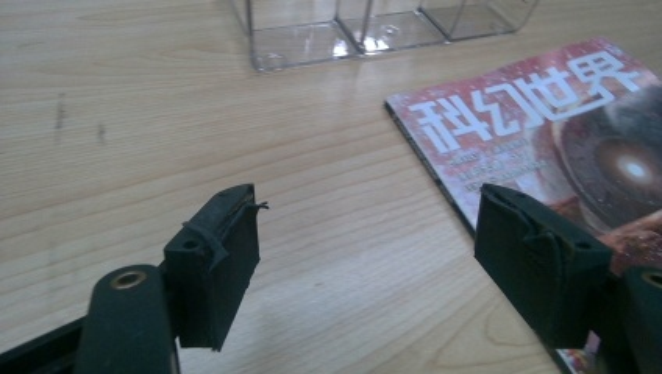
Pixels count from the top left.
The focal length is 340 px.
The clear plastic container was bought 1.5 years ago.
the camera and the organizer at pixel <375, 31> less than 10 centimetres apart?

No

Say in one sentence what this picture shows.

A robot gripper's two dark fingers are open above a light wooden table, with a colourful magazine on the right and a clear plastic container at the top.

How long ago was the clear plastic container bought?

1.5 years ago

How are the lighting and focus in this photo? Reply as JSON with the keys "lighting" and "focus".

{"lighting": "dim and soft, with some glare on the table", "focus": "slightly soft"}

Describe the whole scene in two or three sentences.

The view looks down on a pale wood-grain tabletop, with two black gripper fingers reaching in from the lower left and lower right. A magazine with a reddish cover and large white Chinese characters lies on the right, partly hidden by a finger. At the top, part of a clear plastic container with dividers can be seen.

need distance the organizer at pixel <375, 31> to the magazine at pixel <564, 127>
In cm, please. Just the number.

15.6

